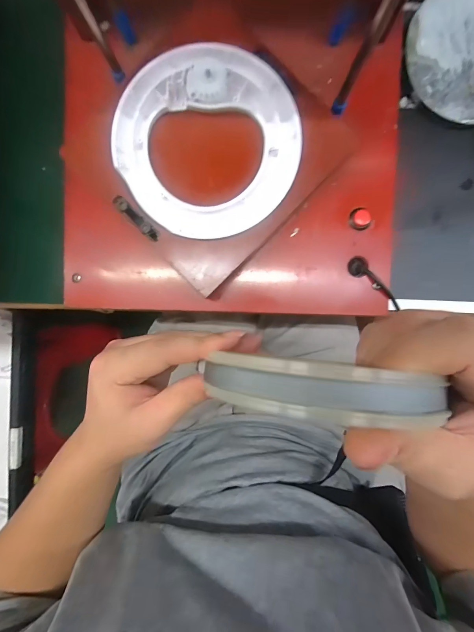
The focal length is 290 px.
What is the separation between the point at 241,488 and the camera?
0.332 meters

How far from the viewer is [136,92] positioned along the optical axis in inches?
8.40

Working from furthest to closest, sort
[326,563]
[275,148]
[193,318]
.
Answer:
[193,318] → [326,563] → [275,148]

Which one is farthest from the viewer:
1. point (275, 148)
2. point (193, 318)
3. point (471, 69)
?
point (193, 318)

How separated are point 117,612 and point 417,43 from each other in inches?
20.75

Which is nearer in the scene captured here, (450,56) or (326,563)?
(326,563)

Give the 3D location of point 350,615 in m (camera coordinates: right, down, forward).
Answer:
(0.076, 0.202, 0.198)

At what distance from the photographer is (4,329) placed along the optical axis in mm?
565

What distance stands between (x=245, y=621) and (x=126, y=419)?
0.517 ft

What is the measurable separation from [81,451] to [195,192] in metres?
0.216

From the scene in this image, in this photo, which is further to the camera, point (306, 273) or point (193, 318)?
point (193, 318)

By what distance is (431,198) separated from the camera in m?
0.290

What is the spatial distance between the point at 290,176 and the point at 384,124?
10.0cm

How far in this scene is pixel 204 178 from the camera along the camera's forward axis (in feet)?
0.719

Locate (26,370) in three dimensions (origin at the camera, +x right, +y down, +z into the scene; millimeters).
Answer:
(-382, 99, 533)

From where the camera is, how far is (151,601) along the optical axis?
21.3 centimetres

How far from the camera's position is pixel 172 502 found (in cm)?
34.8

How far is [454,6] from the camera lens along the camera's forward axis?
26.9 cm

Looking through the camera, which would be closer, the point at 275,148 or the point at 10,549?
the point at 275,148

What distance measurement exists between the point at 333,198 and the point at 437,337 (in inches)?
6.72

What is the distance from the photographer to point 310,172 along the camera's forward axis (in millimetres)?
216

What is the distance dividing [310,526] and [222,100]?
38.2 cm

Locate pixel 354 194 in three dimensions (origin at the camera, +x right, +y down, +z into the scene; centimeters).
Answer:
(9.8, -10.1, 24.4)
